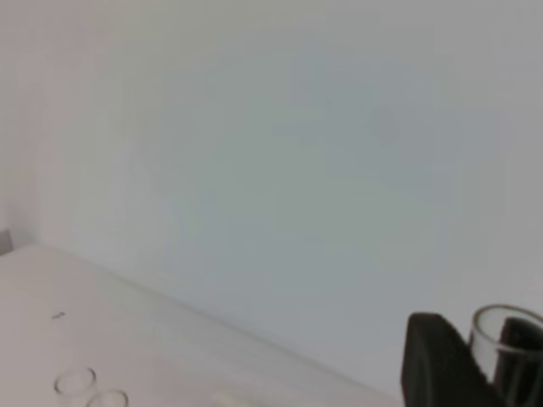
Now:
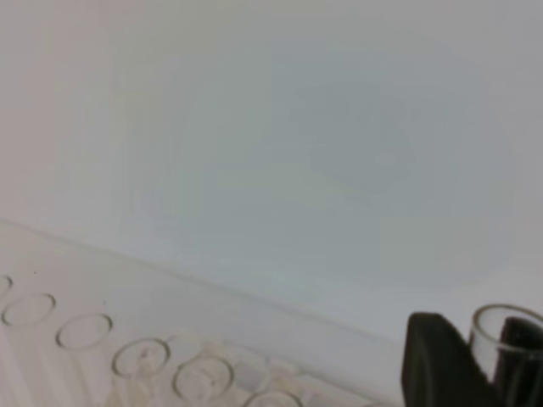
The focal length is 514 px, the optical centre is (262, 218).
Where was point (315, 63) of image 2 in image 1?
[359, 159]
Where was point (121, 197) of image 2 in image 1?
[177, 248]
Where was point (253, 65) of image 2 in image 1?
[304, 154]
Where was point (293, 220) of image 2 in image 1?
[331, 289]
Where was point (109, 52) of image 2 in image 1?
[179, 128]
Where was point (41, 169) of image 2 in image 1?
[109, 215]
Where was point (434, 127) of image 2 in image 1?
[464, 226]
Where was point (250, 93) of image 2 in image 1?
[300, 176]
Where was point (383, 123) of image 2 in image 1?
[418, 217]
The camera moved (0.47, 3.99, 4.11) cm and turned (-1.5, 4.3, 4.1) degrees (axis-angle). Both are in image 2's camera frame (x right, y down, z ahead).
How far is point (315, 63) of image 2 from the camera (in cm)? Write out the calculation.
Match in image 1: (359, 159)
Lens distortion: small
Corrected for the turn = (359, 159) rotated by (1.5, -4.3, -4.1) degrees = (315, 141)
Shift in y = 141 - 63 = 78 px
Pixels from centre = 141 - 218 = -77 px
Depth = (focal length * move down - pixels from centre * move ahead) / shift = (514 * 3.99 - (-77) * 4.11) / 78 = (2050.86 - (-316.47)) / 78 = 2367.33 / 78 = 30.4 cm
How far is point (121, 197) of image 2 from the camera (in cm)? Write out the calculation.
Match in image 1: (177, 248)
Lens distortion: small
Corrected for the turn = (177, 248) rotated by (1.5, -4.3, -4.1) degrees = (139, 242)
Shift in y = 242 - 197 = 45 px
Pixels from centre = 242 - 218 = 24 px
Depth = (focal length * move down - pixels from centre * move ahead) / shift = (514 * 3.99 - 24 * 4.11) / 45 = (2050.86 - 98.64) / 45 = 1952.22 / 45 = 43.4 cm
